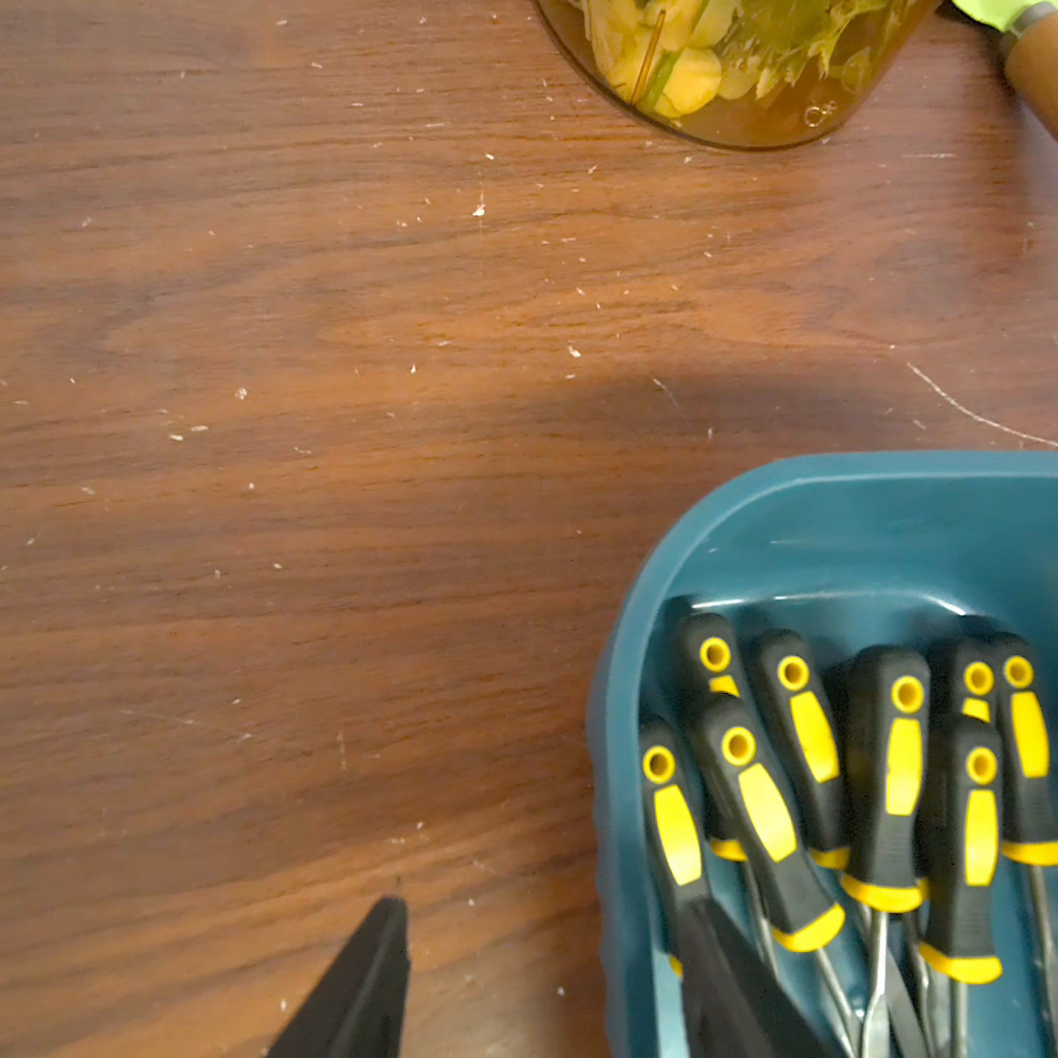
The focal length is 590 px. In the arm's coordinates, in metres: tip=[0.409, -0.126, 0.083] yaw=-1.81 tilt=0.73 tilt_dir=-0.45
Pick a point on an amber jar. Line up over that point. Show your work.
Amber jar: pixel (739, 71)
Where the gripper would land: (492, 841)
Gap right in the picture ~ 0.071 m
Gap up in the picture ~ 0.215 m
Picture right, in the arm's axes = (cos(yaw), sin(yaw)) = (cos(-1.81), sin(-1.81)) = (-0.237, -0.972)
Picture up, in the arm's axes = (-sin(yaw), cos(yaw)) = (0.972, -0.237)
Move = gap right * picture right + gap up * picture up = 0.071 * (-0.237, -0.972) + 0.215 * (0.972, -0.237) = (0.192, -0.120) m
New position = tip + move = (0.409, -0.126) + (0.192, -0.120) = (0.601, -0.246) m
Length of the move = sqrt(0.192**2 + (-0.120)**2) = 0.226 m
Lined up before the move (within 0.02 m)? 0.226 >= 0.02, so no
